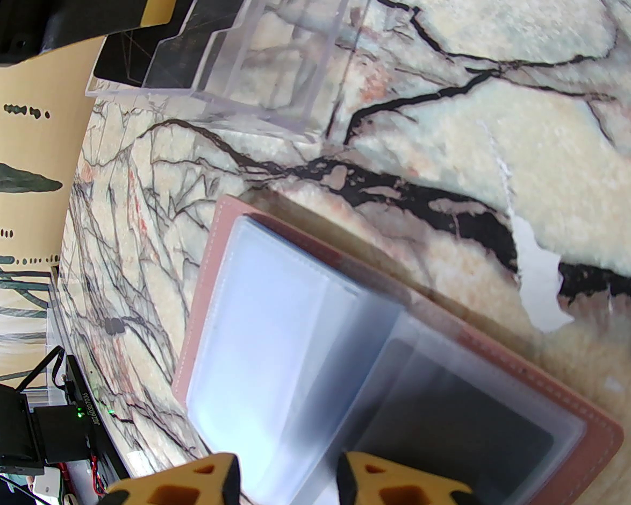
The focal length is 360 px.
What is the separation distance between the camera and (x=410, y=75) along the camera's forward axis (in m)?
0.10

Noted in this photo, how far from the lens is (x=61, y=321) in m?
0.39

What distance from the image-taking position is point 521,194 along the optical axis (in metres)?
0.08

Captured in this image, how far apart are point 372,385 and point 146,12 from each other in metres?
0.14

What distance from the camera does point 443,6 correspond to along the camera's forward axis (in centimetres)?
9.4

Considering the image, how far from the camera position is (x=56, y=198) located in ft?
1.45

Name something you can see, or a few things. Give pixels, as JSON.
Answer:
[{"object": "open pink card holder", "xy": [210, 261]}]

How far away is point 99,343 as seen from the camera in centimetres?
27.1

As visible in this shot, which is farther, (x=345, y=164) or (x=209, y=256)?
(x=209, y=256)

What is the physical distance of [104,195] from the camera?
0.28 m

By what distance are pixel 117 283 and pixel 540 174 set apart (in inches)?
10.46

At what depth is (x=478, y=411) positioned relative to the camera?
73mm

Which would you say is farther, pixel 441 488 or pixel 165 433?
pixel 165 433

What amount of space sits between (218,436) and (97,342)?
21.3 centimetres

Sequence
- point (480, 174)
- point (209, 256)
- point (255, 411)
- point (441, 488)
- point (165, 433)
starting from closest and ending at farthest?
point (441, 488) → point (480, 174) → point (255, 411) → point (209, 256) → point (165, 433)

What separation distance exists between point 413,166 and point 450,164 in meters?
0.01

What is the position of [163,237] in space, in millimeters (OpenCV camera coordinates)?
(-86, -9, 193)

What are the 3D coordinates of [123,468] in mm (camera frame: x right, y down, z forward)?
(-164, 188, 236)
